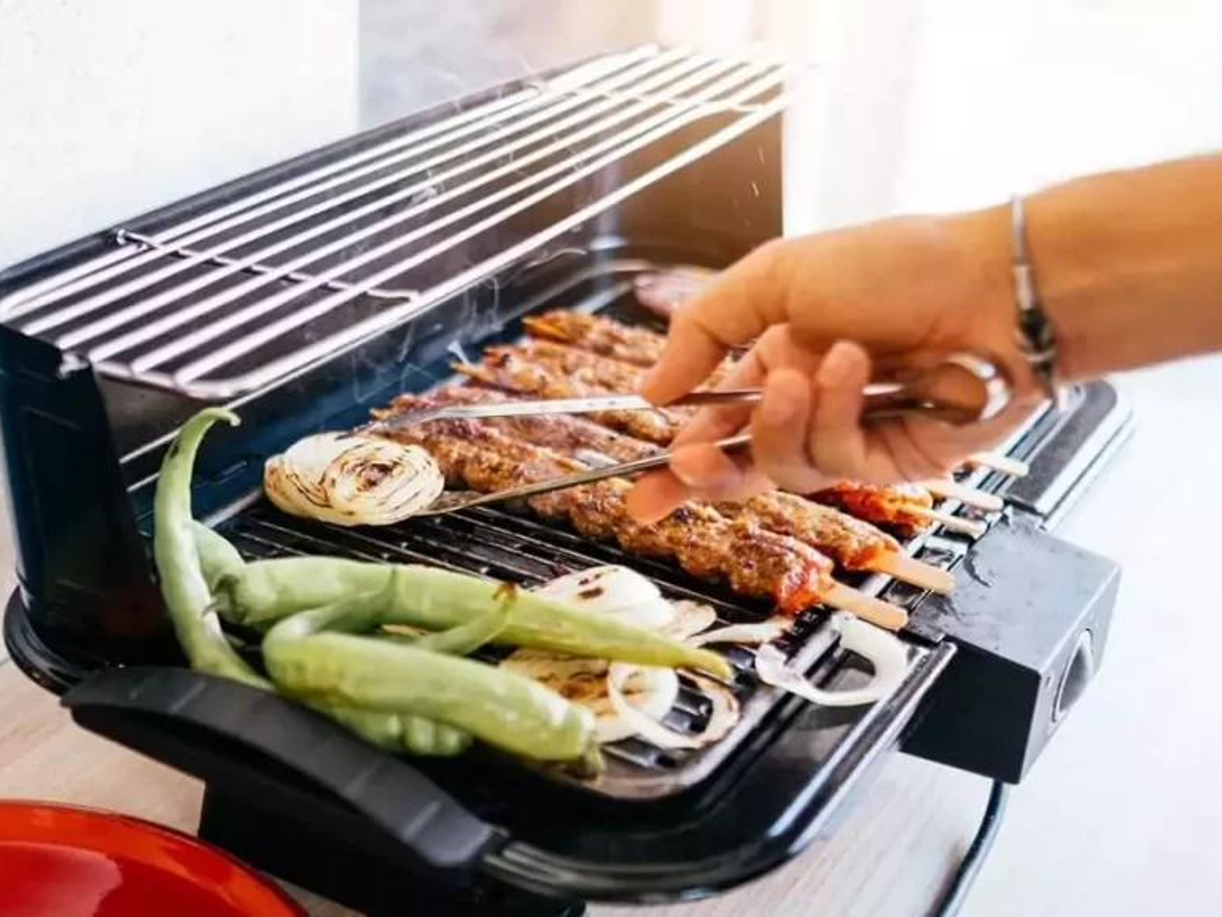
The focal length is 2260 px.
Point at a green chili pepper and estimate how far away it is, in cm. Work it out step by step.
Location: (447, 605)
Edge pixels: (218, 581), (727, 664)
Apparent size = √((727 − 218)² + (664 − 581)²) = 516 px
Physical size ≈ 16.0 cm
Distance = focal length × physical size ÷ apparent size = 2260 × 16.0 ÷ 516 = 70.1 cm
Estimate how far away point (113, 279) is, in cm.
76.0
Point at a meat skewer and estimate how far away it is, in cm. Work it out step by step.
Location: (634, 451)
Edge pixels: (395, 401), (976, 534)
Apparent size = √((976 − 395)² + (534 − 401)²) = 596 px
Physical size ≈ 23.2 cm
Distance = focal length × physical size ÷ apparent size = 2260 × 23.2 ÷ 596 = 88.0 cm
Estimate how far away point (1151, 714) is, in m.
0.867
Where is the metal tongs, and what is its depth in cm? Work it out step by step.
Location: (880, 401)
Edge pixels: (371, 432), (1007, 382)
Apparent size = √((1007 − 371)² + (432 − 382)²) = 638 px
Physical size ≈ 19.6 cm
Distance = focal length × physical size ÷ apparent size = 2260 × 19.6 ÷ 638 = 69.4 cm
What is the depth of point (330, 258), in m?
0.810
